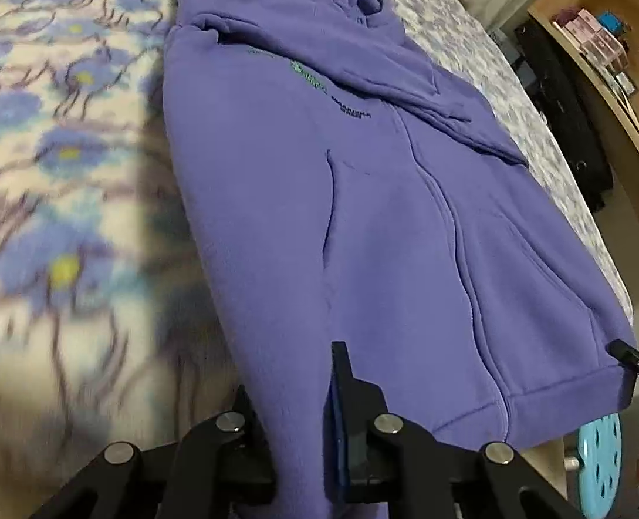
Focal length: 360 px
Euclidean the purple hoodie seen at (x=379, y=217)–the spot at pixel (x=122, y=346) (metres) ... 0.18
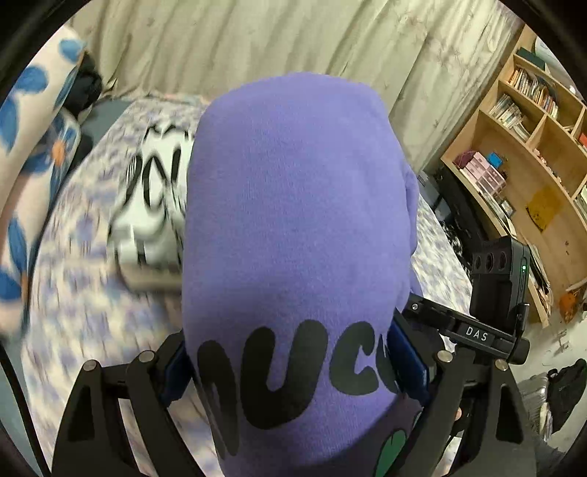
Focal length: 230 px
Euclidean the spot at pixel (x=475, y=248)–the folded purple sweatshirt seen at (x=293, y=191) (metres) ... 1.42
